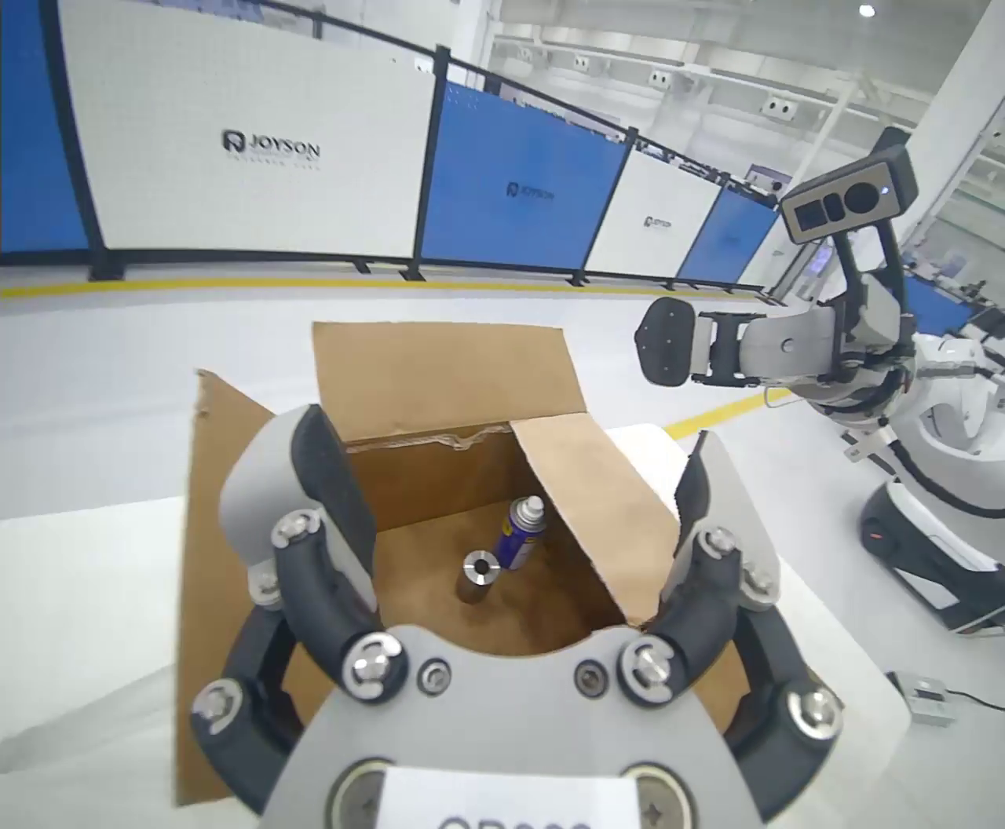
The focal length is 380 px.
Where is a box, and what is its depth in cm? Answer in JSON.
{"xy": [451, 421], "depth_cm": 38.7}
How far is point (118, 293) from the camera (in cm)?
150.6
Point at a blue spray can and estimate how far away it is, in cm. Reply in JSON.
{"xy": [524, 522], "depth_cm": 39.8}
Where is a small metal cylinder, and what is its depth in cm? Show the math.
Location: (480, 571)
Edge pixels: (461, 599), (490, 553)
Span in pixels = √((490 − 461)² + (599 − 553)²) = 54 px
Actual span ≈ 5.9 cm
Distance = focal length × actual span / span in pixels = 380 × 5.9 / 54 = 41.5 cm
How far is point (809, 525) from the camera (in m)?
1.693
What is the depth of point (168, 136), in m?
1.419
